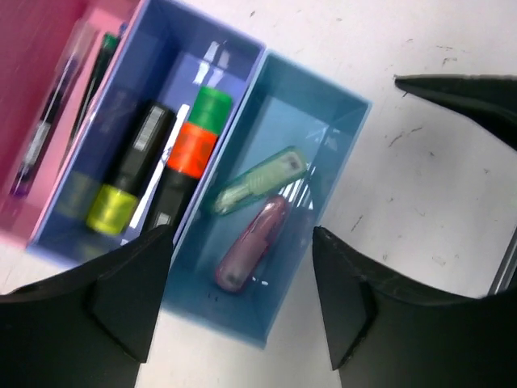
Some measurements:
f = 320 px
Taken left-right from the claw, the pink bin at 36,27 is located 0.138 metres left.
The distance separating the orange-ended highlighter at 198,135 from the fingertips is 0.098 metres.
With respect to the gripper tips, the lateral displacement of the light blue bin at 292,107 is 0.037 metres right.
The distance from the fingertips to the yellow-ended highlighter at 110,214 is 0.130 metres.
The image puts the pink bin at 36,27 at a depth of 0.207 metres.
